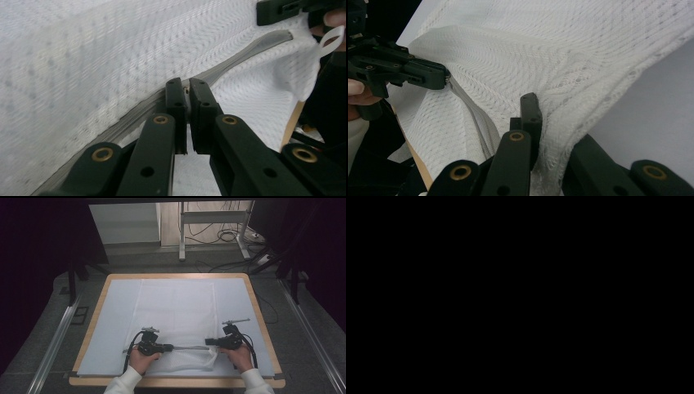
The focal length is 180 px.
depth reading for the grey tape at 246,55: 0.174 m.
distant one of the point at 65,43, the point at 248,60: The point at 248,60.
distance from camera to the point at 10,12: 0.091 m.
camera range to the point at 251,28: 0.194 m.
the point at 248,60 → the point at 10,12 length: 0.172 m.
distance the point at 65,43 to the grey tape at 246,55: 0.153 m.
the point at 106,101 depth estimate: 0.092 m.
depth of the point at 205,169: 0.107 m.
